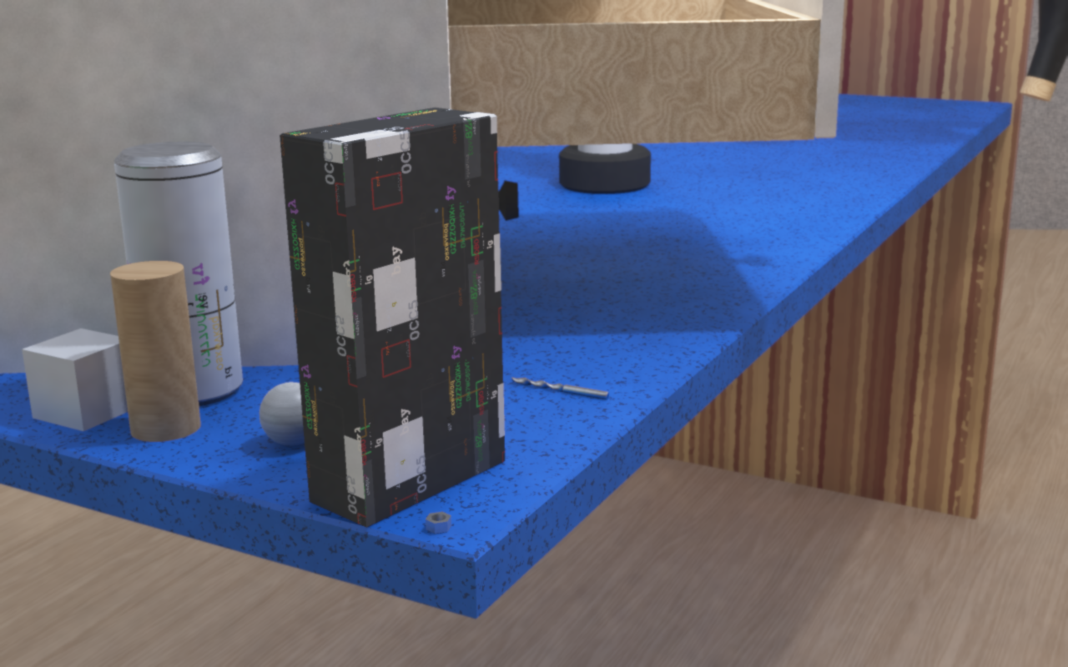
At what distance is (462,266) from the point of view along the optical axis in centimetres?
54.0

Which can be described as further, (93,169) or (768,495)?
(768,495)

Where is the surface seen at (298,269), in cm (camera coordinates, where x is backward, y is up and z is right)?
(-51.4, 2.6, -9.7)

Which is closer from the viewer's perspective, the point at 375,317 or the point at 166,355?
the point at 375,317

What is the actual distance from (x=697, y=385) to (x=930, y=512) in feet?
4.158

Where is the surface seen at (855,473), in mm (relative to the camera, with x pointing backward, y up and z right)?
(-1897, -214, 489)

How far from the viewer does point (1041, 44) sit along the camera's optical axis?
4.048 ft

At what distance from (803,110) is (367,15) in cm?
25.2

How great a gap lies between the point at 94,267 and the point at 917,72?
4.217 ft

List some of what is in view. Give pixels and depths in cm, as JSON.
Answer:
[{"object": "nut", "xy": [438, 522], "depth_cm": 52.1}, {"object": "cube", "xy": [76, 379], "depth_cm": 62.5}]

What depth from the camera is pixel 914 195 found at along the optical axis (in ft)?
3.831

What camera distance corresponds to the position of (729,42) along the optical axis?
2.300 feet

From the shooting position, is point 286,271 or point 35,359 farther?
point 286,271

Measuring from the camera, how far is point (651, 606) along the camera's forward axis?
1.612 m

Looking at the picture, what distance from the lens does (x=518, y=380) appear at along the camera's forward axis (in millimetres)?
685

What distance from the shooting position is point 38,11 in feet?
2.147

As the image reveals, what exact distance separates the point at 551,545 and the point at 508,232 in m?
0.485

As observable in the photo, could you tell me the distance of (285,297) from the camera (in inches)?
27.92
